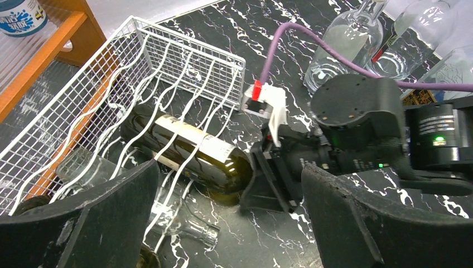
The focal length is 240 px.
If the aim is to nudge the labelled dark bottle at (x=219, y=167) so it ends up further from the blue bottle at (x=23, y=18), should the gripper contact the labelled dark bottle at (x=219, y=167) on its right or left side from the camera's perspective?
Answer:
Left.
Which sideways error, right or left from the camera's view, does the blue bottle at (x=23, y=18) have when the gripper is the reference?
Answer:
Left.
